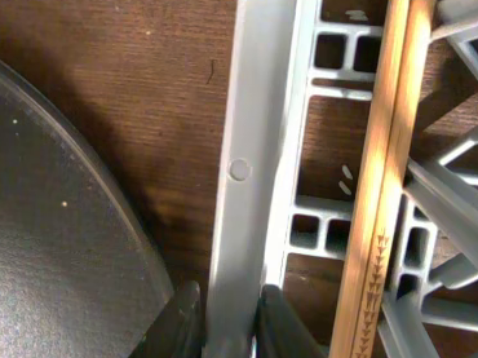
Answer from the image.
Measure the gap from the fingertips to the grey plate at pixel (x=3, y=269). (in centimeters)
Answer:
15.5 cm
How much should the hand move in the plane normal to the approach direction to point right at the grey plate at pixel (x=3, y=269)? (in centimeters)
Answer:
left 10.8 cm and down 6.7 cm
